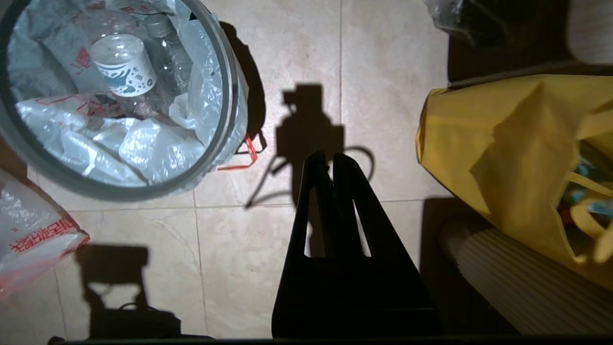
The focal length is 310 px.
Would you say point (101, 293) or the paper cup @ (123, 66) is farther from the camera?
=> Point (101, 293).
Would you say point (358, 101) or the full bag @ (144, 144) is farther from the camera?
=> Point (358, 101).
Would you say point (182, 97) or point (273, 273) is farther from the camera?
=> Point (273, 273).
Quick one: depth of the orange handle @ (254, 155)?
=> 62.6 cm.
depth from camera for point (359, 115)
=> 61.8 cm.
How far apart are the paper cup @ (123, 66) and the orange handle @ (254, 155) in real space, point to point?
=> 28.5 cm.
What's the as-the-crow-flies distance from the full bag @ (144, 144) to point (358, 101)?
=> 39.7 cm.
